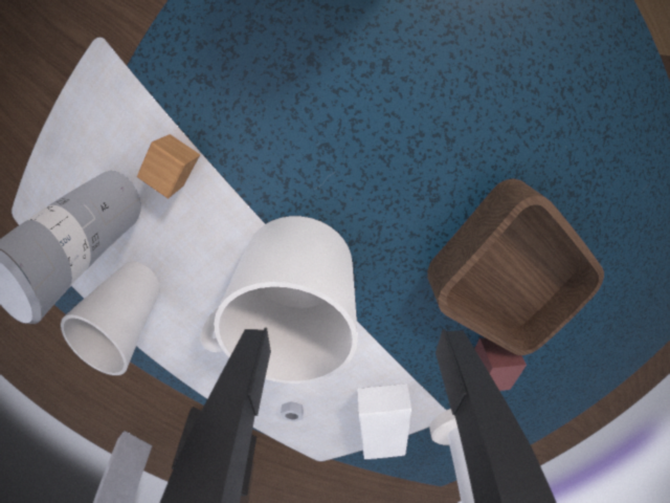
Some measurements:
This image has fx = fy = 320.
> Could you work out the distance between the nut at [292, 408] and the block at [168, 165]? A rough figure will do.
30 centimetres.
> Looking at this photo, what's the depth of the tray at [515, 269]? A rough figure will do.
26 centimetres.
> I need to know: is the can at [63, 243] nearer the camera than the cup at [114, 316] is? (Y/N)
Y.
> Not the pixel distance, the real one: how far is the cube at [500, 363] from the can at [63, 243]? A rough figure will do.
37 centimetres.
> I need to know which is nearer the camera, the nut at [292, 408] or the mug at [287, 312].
The mug.
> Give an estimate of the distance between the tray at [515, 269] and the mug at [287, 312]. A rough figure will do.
21 centimetres.
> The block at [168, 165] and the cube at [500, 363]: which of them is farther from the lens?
The cube.
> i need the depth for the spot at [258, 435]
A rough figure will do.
207 centimetres.
